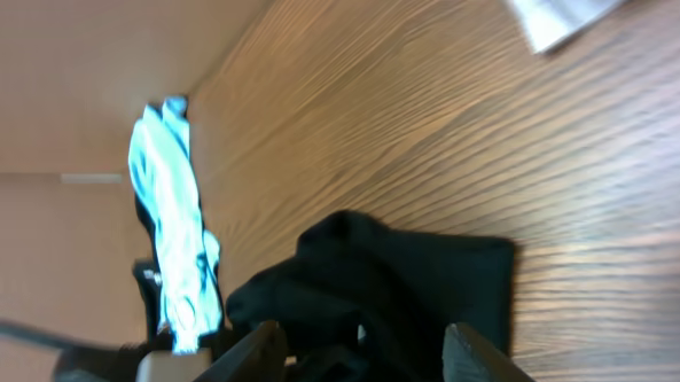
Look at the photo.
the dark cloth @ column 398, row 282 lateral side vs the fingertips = Right
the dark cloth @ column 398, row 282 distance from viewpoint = 329 mm
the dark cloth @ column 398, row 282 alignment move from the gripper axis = 29 mm to the right, 128 mm down
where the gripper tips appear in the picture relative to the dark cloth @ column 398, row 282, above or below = Below
